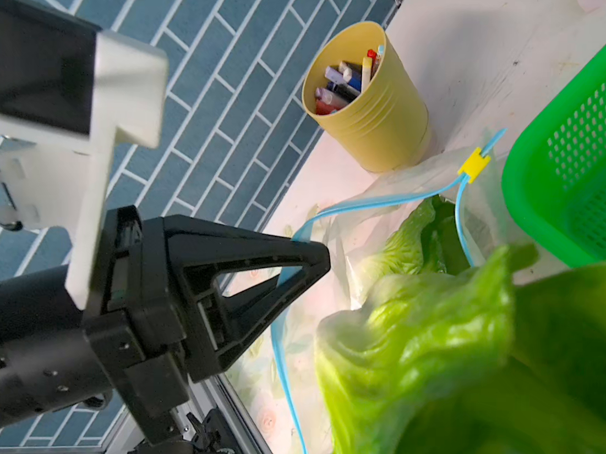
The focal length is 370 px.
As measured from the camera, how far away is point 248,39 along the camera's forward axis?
638 mm

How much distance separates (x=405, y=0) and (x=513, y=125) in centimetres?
34.6

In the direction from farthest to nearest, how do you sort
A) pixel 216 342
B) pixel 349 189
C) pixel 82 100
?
pixel 349 189 → pixel 216 342 → pixel 82 100

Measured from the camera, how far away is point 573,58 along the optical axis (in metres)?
0.421

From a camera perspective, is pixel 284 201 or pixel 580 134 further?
pixel 284 201

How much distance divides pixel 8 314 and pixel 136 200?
51.0cm

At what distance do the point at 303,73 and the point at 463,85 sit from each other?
296 millimetres

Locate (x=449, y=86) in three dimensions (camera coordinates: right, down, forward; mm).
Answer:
(213, -185, 530)

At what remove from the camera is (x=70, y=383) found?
15.4 cm

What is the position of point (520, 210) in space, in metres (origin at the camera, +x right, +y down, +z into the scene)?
(0.184, -0.013, 0.292)

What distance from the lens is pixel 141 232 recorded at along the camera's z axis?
0.575ft

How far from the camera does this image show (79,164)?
0.142 m

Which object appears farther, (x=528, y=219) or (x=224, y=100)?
(x=224, y=100)

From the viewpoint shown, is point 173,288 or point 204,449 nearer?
point 173,288

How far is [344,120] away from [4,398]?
35.2 cm

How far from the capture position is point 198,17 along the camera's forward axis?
0.594 meters

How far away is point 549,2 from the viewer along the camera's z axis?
1.564ft

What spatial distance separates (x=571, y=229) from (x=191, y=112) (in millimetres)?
549

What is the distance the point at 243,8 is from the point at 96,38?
551mm

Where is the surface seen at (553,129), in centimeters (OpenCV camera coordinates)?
(22.1, -8.0, 30.9)

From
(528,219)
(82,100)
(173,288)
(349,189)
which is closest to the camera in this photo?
(82,100)

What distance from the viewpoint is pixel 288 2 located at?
64.9 centimetres

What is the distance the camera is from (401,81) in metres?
0.421
